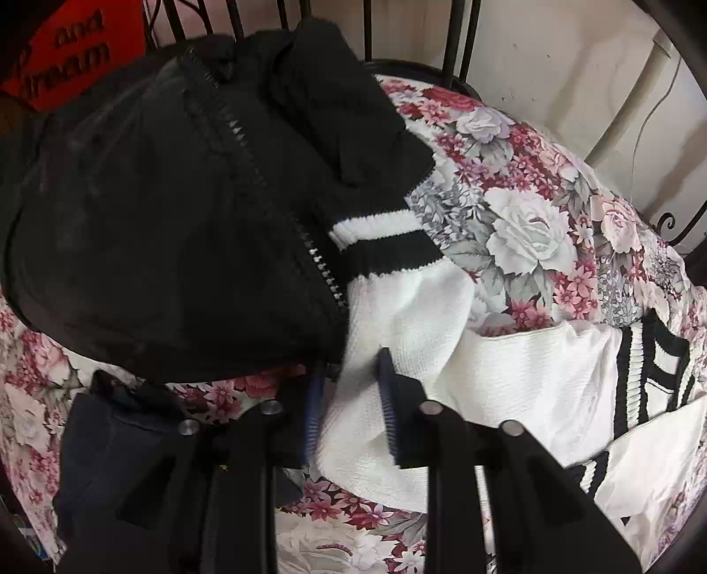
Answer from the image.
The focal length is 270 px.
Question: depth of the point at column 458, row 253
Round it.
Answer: Somewhere near 7 inches.

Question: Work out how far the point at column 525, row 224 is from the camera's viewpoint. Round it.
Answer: That's 7 inches.

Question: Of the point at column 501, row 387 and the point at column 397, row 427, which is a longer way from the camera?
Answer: The point at column 501, row 387 is further.

